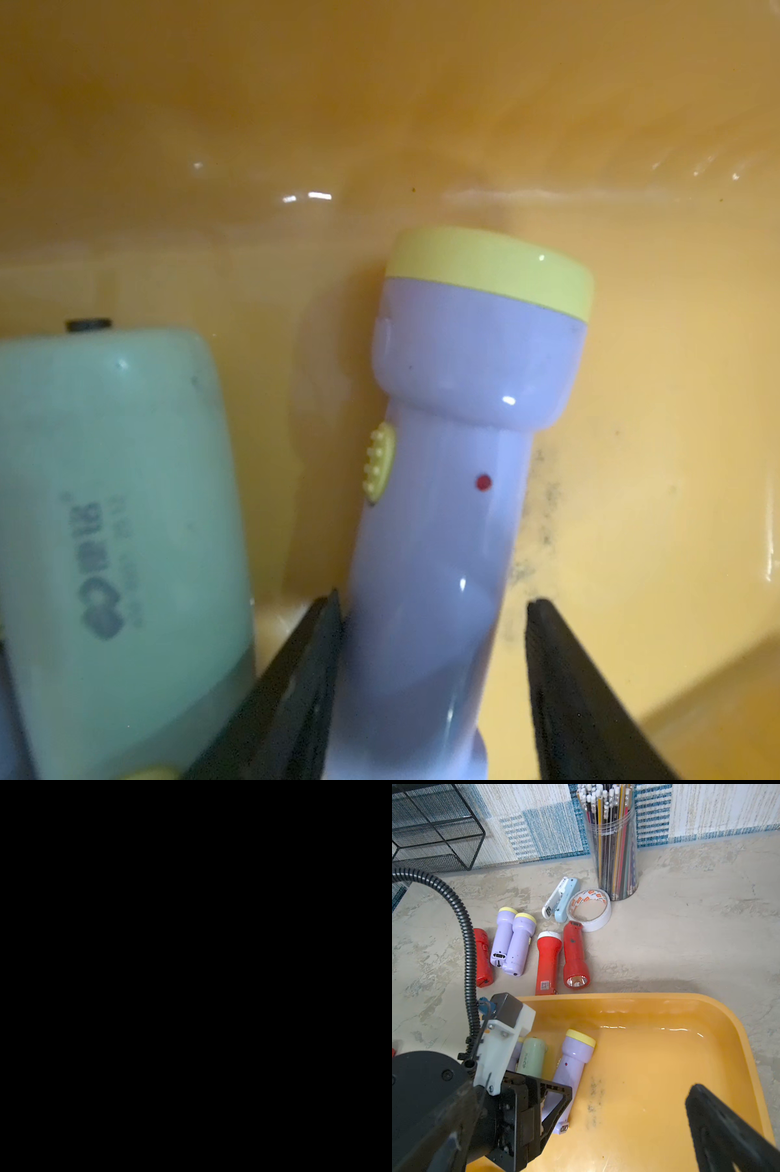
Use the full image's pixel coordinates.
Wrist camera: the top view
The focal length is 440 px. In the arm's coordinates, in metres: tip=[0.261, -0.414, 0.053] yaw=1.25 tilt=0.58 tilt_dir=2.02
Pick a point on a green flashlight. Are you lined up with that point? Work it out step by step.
Green flashlight: at (104, 487)
Where the gripper would land: (440, 626)
Gap right in the picture ≈ -0.057 m
Gap up in the picture ≈ 0.038 m
Picture right, in the arm's axes = (cos(yaw), sin(yaw)) = (cos(1.25), sin(1.25)) = (0.315, 0.949)
Picture up, in the arm's axes = (-sin(yaw), cos(yaw)) = (-0.949, 0.315)
Move = gap right * picture right + gap up * picture up = -0.057 * (0.315, 0.949) + 0.038 * (-0.949, 0.315) = (-0.054, -0.042) m
Goal = tip + move = (0.261, -0.414) + (-0.054, -0.042) = (0.207, -0.456) m
Distance to move = sqrt((-0.054)^2 + (-0.042)^2) = 0.068 m
Lined up (within 0.02 m)? 0.068 >= 0.02, so no
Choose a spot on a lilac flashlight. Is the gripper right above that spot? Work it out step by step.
Lilac flashlight: at (454, 474)
Where the gripper would land: (440, 626)
Gap right in the picture ≈ -0.001 m
Gap up in the picture ≈ 0.034 m
Picture right, in the arm's axes = (cos(yaw), sin(yaw)) = (cos(1.25), sin(1.25)) = (0.315, 0.949)
Picture up, in the arm's axes = (-sin(yaw), cos(yaw)) = (-0.949, 0.315)
Move = gap right * picture right + gap up * picture up = -0.001 * (0.315, 0.949) + 0.034 * (-0.949, 0.315) = (-0.033, 0.010) m
Goal = tip + move = (0.261, -0.414) + (-0.033, 0.010) = (0.228, -0.404) m
Distance to move = sqrt((-0.033)^2 + 0.010^2) = 0.034 m
Lined up (within 0.02 m)? 0.034 >= 0.02, so no
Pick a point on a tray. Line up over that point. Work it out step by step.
Tray: at (778, 406)
Where the gripper would land: (440, 626)
Gap right in the picture ≈ 0.167 m
Gap up in the picture ≈ 0.032 m
Picture right, in the arm's axes = (cos(yaw), sin(yaw)) = (cos(1.25), sin(1.25)) = (0.315, 0.949)
Picture up, in the arm's axes = (-sin(yaw), cos(yaw)) = (-0.949, 0.315)
Move = gap right * picture right + gap up * picture up = 0.167 * (0.315, 0.949) + 0.032 * (-0.949, 0.315) = (0.022, 0.169) m
Goal = tip + move = (0.261, -0.414) + (0.022, 0.169) = (0.283, -0.245) m
Distance to move = sqrt(0.022^2 + 0.169^2) = 0.170 m
Lined up before moving (within 0.02 m)? 0.170 >= 0.02, so no
